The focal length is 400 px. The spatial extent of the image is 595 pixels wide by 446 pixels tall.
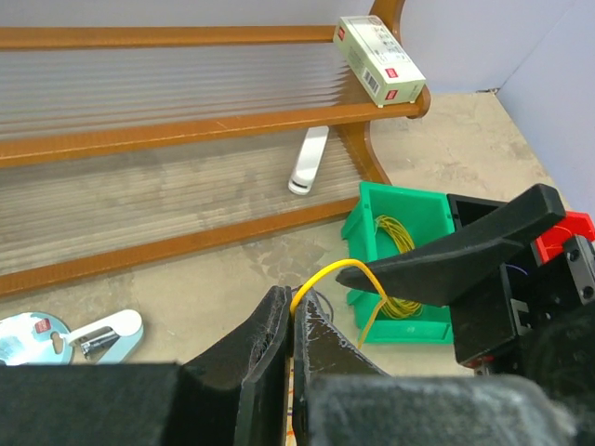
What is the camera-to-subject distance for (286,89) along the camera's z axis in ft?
1.46

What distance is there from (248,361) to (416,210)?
470 millimetres

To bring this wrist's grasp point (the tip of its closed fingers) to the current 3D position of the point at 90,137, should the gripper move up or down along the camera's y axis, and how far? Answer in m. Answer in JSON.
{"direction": "up", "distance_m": 0.094}

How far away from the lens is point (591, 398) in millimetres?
136

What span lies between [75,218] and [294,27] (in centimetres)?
32.7

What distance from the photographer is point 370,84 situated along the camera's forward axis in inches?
16.96

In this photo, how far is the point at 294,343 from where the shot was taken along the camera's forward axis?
0.09m

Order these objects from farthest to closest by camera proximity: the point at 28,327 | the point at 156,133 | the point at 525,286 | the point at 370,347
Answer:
the point at 370,347 → the point at 28,327 → the point at 156,133 → the point at 525,286

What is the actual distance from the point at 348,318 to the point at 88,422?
18.11 inches

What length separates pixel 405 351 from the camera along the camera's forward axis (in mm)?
471

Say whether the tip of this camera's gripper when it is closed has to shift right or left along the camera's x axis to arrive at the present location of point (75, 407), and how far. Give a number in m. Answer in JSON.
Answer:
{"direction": "left", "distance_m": 0.016}

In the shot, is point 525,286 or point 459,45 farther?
point 459,45

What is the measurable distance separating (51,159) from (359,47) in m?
0.32

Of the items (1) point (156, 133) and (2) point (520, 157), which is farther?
(2) point (520, 157)

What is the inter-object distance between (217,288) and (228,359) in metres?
0.38

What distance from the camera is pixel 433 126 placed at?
0.69 metres

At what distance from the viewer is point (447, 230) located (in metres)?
0.48

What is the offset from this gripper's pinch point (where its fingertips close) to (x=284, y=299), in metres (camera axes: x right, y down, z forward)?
(-0.003, -0.003, -0.026)

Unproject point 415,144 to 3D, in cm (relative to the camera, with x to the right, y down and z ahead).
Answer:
(19.7, -13.1, 65.8)

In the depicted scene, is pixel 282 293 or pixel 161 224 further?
pixel 161 224

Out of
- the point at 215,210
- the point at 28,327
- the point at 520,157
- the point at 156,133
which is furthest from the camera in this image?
the point at 520,157

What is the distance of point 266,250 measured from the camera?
0.49 meters

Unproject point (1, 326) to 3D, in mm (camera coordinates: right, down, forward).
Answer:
(-276, 97, 381)

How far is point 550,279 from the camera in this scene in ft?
0.65

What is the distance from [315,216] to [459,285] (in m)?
0.29

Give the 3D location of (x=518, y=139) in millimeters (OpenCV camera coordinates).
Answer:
(420, -158, 738)

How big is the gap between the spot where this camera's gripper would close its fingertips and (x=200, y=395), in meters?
0.11
